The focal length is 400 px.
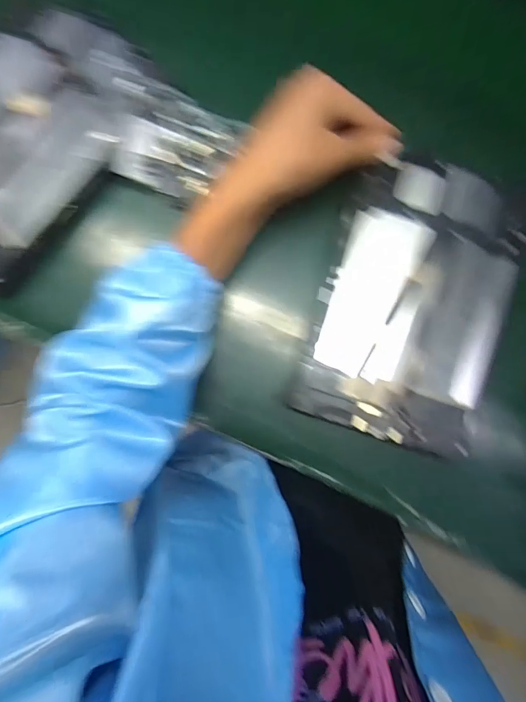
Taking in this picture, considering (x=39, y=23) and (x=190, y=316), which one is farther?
(x=39, y=23)

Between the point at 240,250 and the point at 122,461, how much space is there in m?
0.180

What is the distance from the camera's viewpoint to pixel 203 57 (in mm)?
624

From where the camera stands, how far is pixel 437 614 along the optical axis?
1.248 ft

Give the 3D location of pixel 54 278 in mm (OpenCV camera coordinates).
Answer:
(-192, -66, 373)

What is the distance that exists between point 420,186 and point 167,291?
0.742 feet

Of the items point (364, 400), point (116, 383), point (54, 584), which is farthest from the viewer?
point (364, 400)

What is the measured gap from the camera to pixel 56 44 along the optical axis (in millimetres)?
349

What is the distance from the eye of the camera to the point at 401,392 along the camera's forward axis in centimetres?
33.2

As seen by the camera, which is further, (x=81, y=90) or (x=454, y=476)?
(x=454, y=476)

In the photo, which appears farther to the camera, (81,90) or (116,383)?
(81,90)

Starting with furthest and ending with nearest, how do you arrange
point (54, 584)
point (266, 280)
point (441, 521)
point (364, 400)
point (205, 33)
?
1. point (205, 33)
2. point (441, 521)
3. point (266, 280)
4. point (364, 400)
5. point (54, 584)

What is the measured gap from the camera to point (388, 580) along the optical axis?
1.217ft

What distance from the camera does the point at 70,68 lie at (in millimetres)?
350

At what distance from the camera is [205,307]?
1.027 ft

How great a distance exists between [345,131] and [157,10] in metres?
0.482

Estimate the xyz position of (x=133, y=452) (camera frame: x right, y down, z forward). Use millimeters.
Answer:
(-93, 74, 287)

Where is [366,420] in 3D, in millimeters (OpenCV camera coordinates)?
(86, 58, 331)

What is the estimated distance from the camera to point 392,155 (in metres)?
0.337

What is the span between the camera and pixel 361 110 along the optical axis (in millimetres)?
307

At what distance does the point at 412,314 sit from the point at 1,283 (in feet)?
1.160

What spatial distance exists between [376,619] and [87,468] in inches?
9.18

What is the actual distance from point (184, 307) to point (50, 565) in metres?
0.180
